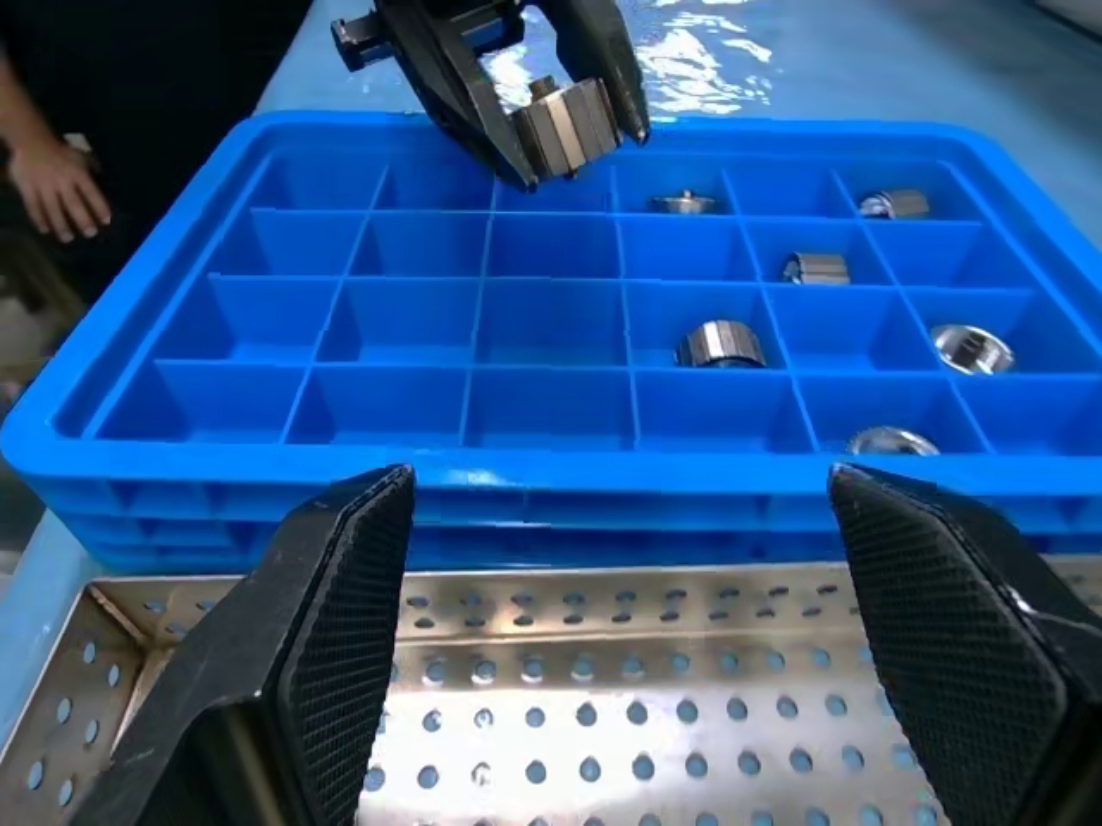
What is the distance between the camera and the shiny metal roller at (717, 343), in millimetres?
Around 248 mm
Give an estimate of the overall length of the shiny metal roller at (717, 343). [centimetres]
Around 2.9 cm
